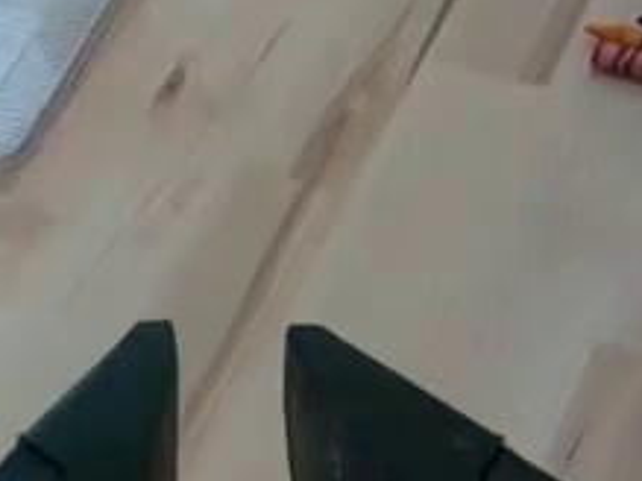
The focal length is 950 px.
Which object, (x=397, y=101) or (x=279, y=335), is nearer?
(x=279, y=335)

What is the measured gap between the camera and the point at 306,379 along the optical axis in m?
0.095

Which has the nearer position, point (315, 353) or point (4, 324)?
point (315, 353)

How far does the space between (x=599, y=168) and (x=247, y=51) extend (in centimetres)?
13.3

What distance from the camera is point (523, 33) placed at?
1.145 feet

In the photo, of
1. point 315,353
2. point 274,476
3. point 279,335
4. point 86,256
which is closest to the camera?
point 315,353

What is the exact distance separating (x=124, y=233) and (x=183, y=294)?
0.113 ft

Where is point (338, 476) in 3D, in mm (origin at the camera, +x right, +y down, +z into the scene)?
(1, 21, 86)

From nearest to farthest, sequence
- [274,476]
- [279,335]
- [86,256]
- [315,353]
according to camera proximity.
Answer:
[315,353] < [274,476] < [279,335] < [86,256]

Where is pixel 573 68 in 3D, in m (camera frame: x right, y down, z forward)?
(0.083, -0.059, 0.339)

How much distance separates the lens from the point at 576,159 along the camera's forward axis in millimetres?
323

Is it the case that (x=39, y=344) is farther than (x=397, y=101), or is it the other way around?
(x=397, y=101)

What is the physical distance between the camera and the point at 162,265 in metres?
0.326

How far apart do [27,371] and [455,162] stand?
16.0 centimetres

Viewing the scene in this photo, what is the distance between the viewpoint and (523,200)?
319mm

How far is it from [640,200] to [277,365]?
0.402 feet

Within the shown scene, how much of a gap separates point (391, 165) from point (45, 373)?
137 millimetres

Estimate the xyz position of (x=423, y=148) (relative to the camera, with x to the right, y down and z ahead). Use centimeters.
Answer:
(3.3, -3.2, 33.3)

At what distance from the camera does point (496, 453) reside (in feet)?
0.258

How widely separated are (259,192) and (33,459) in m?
0.267

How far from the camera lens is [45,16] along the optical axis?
38.9 cm

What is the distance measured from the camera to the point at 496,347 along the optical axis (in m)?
0.298

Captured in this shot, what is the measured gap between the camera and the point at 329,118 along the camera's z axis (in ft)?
1.130
